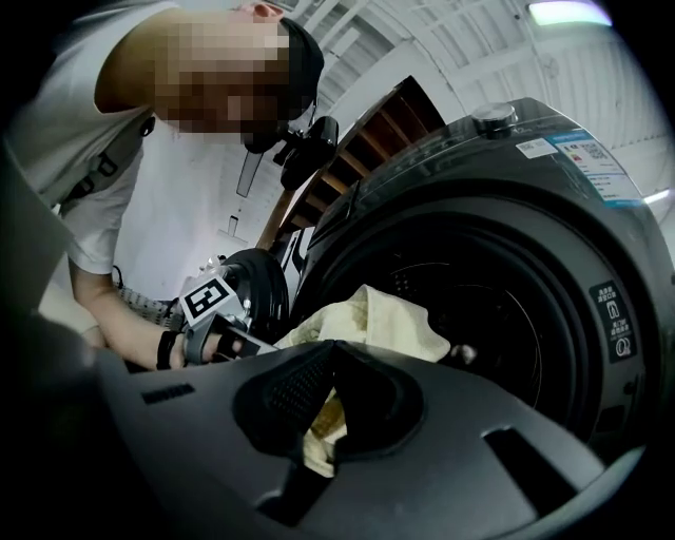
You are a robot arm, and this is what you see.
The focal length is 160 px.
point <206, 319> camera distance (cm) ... 14
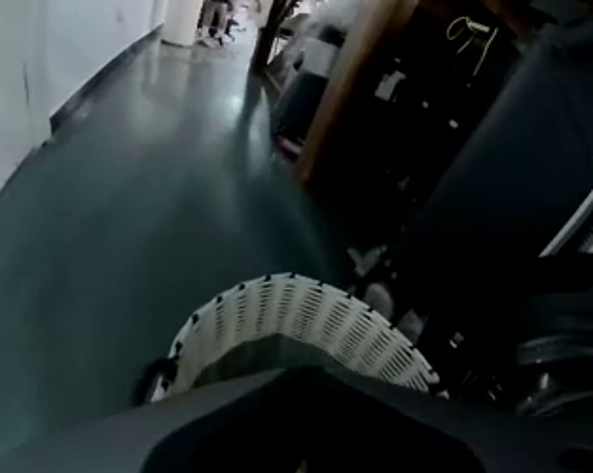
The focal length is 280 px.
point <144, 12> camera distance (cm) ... 215
